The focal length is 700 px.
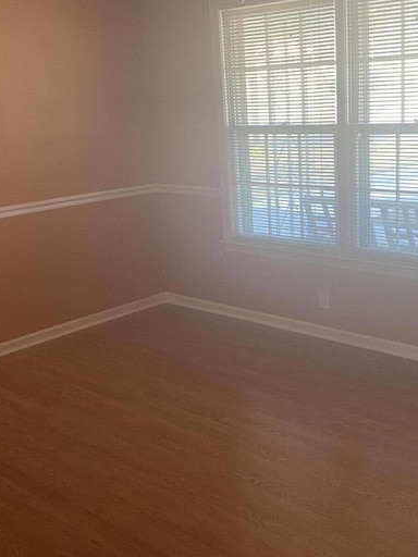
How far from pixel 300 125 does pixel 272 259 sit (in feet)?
2.89

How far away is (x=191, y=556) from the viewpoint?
2404mm

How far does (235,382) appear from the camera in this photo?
12.4 ft

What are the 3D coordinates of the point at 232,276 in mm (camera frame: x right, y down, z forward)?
(163, -11, 4796)

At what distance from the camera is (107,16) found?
466cm

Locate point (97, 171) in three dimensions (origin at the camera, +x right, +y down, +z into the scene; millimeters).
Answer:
(-751, -726, 4775)

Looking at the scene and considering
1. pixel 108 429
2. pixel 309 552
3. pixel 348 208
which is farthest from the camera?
pixel 348 208

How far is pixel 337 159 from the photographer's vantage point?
3997 millimetres

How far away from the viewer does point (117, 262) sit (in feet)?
16.4

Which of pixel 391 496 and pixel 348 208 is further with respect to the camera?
pixel 348 208

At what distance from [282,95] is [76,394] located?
2.11 meters

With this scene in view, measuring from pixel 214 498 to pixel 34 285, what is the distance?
7.49 feet

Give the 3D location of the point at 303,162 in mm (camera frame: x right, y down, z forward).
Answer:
(572, -703, 4200)

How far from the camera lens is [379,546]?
237 centimetres

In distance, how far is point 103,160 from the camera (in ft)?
15.7

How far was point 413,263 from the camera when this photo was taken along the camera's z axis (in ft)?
12.5

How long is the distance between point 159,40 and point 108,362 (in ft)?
7.25

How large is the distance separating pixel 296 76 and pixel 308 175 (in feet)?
1.92

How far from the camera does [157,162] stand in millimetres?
5031

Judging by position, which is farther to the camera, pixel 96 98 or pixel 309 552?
pixel 96 98

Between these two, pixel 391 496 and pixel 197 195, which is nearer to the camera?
pixel 391 496

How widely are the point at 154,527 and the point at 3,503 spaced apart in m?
0.64

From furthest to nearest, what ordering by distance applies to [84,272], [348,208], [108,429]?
[84,272] → [348,208] → [108,429]
